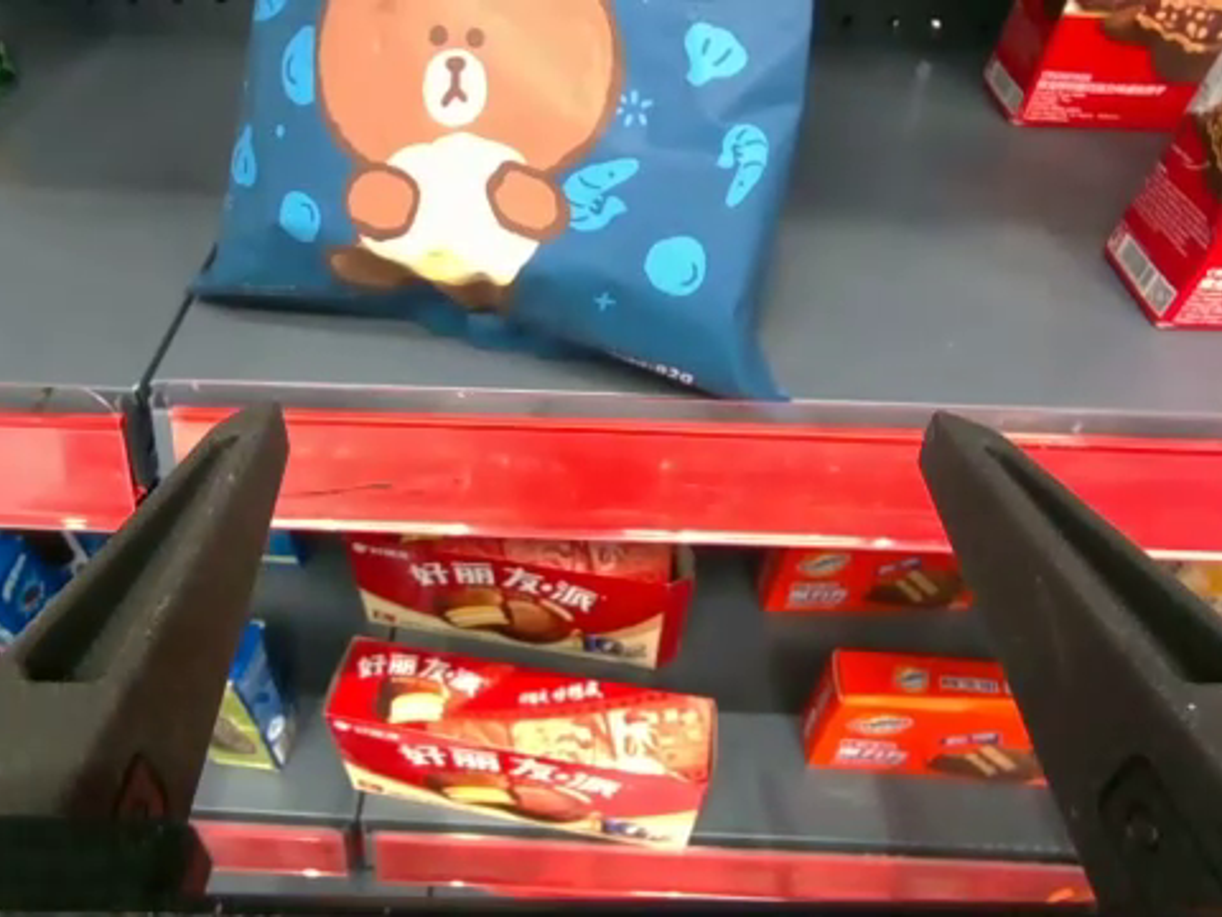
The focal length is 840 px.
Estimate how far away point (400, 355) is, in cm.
26.3
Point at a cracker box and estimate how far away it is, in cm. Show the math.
Position in the image: (546, 750)
Edges: (326, 710), (710, 778)
Apparent size = √((710 - 326)² + (778 - 710)²) = 390 px
True size ≈ 22.7 cm
Distance = focal length · true size / apparent size = 840 · 22.7 / 390 = 48.9 cm
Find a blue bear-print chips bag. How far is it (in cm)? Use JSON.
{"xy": [512, 156], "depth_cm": 21.0}
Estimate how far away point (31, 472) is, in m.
0.262
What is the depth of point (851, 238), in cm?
31.3
